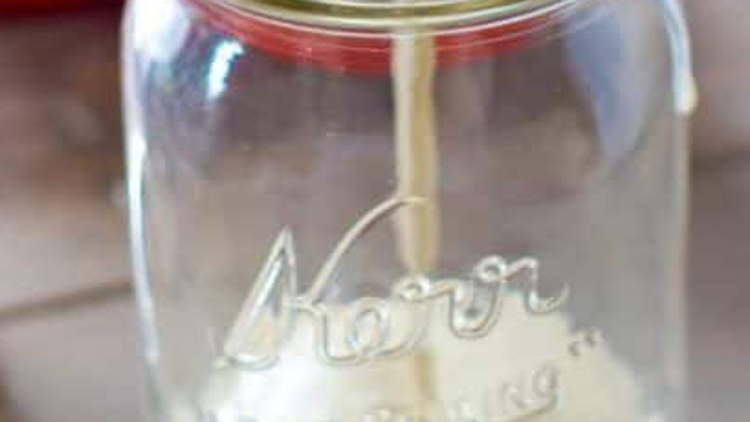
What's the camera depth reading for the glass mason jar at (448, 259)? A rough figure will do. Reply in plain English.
55 centimeters or so.
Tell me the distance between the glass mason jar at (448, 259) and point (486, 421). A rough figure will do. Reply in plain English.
4 centimeters or so.
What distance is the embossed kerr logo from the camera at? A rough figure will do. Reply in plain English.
Depth: 53 centimeters.
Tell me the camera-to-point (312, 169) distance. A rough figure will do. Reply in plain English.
55 centimeters or so.
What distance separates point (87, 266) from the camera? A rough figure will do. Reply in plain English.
The camera is 60 centimeters from point (87, 266).
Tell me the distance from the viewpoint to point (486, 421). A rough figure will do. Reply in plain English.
The camera is 52 centimeters from point (486, 421).
